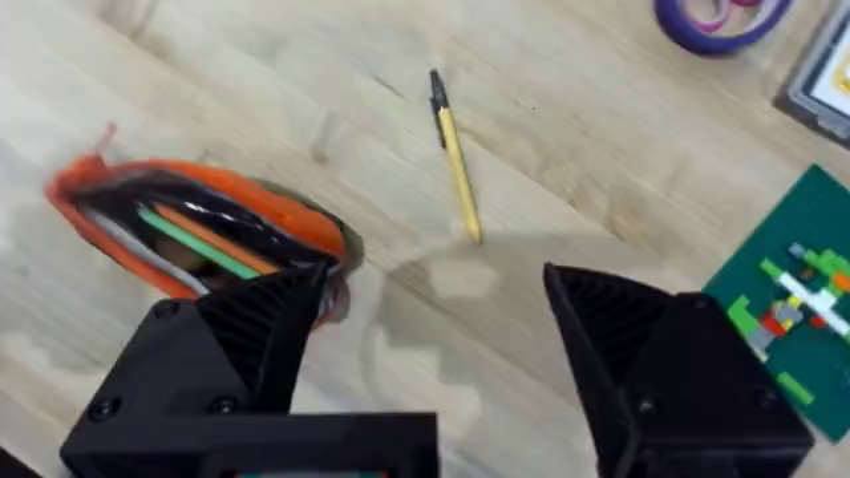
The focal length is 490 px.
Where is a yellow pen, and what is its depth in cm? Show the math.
Position in the image: (449, 141)
Endpoints: (432, 71), (475, 242)
Apparent size = √((475 - 432)² + (242 - 71)²) = 176 px
True size ≈ 14.8 cm
Distance from the camera = focal length · true size / apparent size = 490 · 14.8 / 176 = 41.2 cm
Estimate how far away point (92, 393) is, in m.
0.42
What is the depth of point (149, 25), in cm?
42.7
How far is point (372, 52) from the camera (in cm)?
41.8
